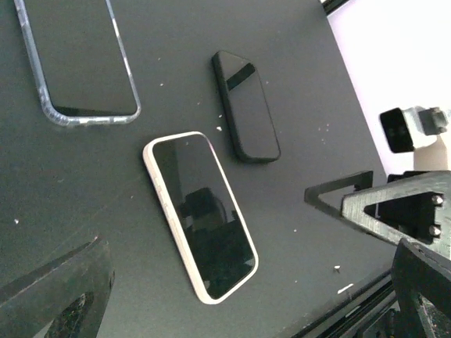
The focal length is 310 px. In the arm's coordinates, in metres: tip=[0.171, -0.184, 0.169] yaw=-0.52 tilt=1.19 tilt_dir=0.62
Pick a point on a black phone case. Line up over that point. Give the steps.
Black phone case: pixel (263, 158)
Spot straight below the gripper: (69, 298)
Gap right in the picture ≈ 0.168 m
Gap up in the picture ≈ 0.171 m
Picture right, in the arm's axes = (cos(yaw), sin(yaw)) = (cos(-0.52), sin(-0.52)) = (0.868, -0.497)
Picture up, in the arm's axes = (-sin(yaw), cos(yaw)) = (0.497, 0.868)
Move = gap right · picture right + gap up · picture up = 0.168 · (0.868, -0.497) + 0.171 · (0.497, 0.868) = (0.231, 0.065) m
Target = tip + move = (0.171, -0.184) + (0.231, 0.065) = (0.402, -0.119) m
Length of the move = √(0.231² + 0.065²) = 0.240 m
Lined up before the move (within 0.02 m)? 0.240 ≥ 0.02, so no
